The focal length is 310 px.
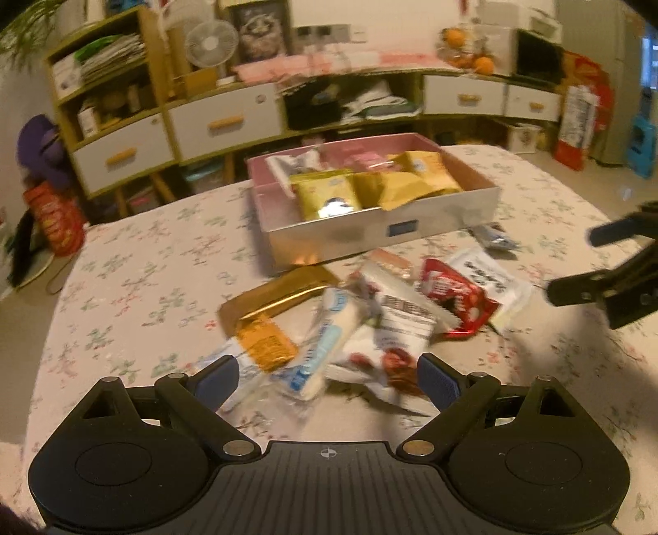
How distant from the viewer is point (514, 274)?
0.25 m

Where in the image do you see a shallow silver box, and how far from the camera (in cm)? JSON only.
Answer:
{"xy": [370, 234], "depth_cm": 27.8}

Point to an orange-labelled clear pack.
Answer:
[267,345]

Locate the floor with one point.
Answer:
(27, 336)

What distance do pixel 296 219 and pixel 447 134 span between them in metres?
0.99

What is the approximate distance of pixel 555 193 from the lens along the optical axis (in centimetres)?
36.8

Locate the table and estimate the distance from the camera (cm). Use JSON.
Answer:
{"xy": [131, 280], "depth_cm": 29.9}

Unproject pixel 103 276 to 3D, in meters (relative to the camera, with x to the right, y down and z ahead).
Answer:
(-0.283, -0.010, 0.309)

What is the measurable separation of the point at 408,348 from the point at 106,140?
3.675 feet

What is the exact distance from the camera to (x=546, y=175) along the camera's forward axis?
41.2cm

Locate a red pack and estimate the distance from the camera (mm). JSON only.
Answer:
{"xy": [456, 300], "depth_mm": 202}

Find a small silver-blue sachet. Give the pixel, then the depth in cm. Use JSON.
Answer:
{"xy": [495, 236], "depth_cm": 27.2}

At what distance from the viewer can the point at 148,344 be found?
9.19 inches

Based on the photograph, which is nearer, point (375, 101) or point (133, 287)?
point (133, 287)

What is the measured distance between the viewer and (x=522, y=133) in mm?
1199

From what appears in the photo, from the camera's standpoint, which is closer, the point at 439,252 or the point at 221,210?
the point at 439,252

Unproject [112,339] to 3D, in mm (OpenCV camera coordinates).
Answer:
(-209, 53, 238)

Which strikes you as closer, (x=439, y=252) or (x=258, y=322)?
(x=258, y=322)

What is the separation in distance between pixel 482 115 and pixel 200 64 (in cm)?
117.6

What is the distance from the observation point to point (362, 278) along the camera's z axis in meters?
0.21

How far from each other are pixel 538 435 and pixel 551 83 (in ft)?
6.05

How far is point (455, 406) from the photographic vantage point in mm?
76

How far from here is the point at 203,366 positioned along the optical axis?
214 mm
